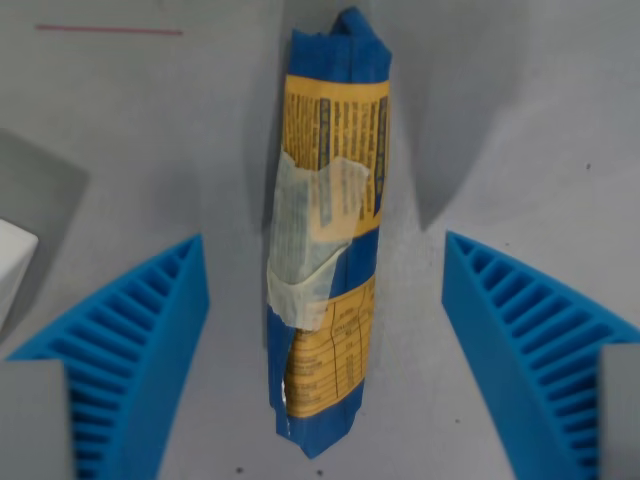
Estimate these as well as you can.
depth of point [5, 279] (cm): 20.1
depth of point [69, 17] (cm): 18.7
depth of point [607, 277] (cm): 23.2
depth of point [547, 206] (cm): 21.8
depth of point [139, 193] (cm): 21.3
depth of point [16, 109] (cm): 20.0
